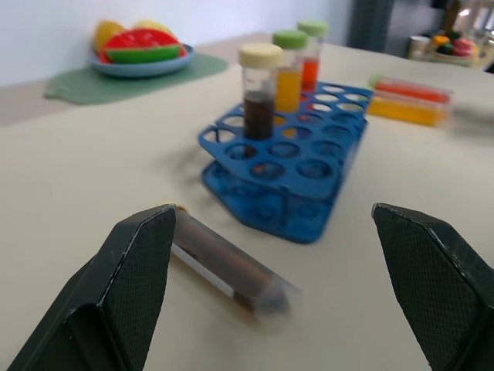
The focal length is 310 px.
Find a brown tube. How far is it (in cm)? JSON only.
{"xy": [228, 266], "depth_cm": 19.4}
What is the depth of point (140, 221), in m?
0.079
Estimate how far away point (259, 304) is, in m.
0.183
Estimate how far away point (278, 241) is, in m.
0.238
